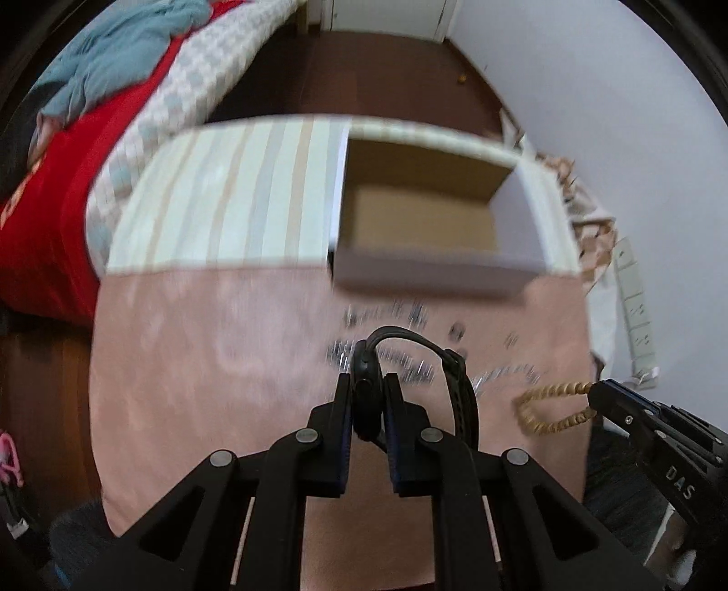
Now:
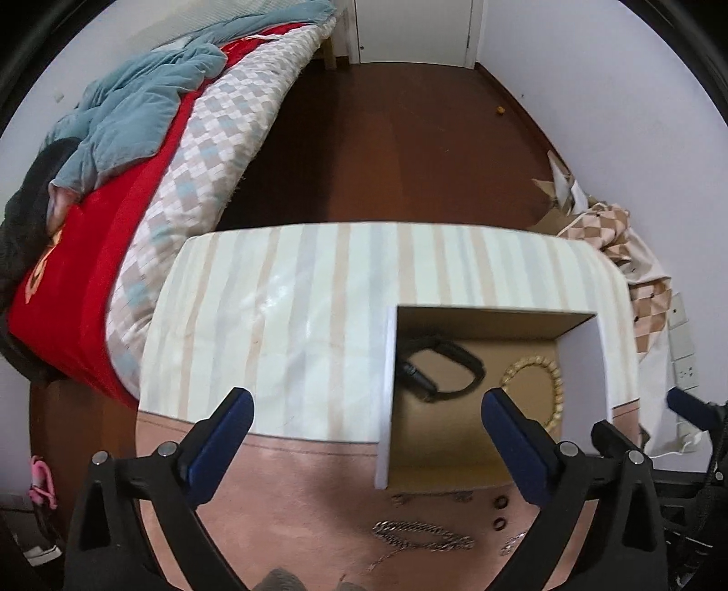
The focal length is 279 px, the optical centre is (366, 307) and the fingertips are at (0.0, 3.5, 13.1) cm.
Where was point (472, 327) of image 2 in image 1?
[414, 180]
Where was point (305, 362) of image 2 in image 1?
[269, 196]
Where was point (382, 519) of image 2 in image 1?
[336, 339]
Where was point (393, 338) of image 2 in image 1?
[343, 161]
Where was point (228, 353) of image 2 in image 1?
[200, 204]
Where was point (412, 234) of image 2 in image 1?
[364, 123]
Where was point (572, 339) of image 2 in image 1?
[500, 196]
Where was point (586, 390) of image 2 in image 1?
[518, 237]
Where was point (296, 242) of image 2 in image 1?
[268, 131]
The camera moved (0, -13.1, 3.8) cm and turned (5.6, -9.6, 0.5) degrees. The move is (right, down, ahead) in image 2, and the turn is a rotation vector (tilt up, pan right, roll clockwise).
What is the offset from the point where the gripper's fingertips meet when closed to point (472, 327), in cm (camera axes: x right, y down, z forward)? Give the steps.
Match in image 1: (414, 180)
Lens distortion: too large to triangulate
Estimated depth ≈ 21.0 cm
Right of the camera ≈ 8.5 cm
Down from the camera ≈ 1.6 cm
From the fingertips = (right, down, depth) - fingertips = (8.5, 1.6, 21.0) - (0.0, 3.5, 13.1) = (8.5, -1.9, 7.9) cm
Between the fingers? no
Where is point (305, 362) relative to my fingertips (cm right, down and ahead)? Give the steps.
Match in image 1: (269, 196)
Lens distortion: too large to triangulate
Estimated depth ≈ 24.2 cm
Right of the camera ≈ -5.4 cm
Down from the camera ≈ 4.9 cm
From the fingertips = (right, down, depth) - fingertips = (-5.4, 4.9, 24.2) - (0.0, 3.5, 13.1) = (-5.4, 1.4, 11.1) cm
Between the fingers? no
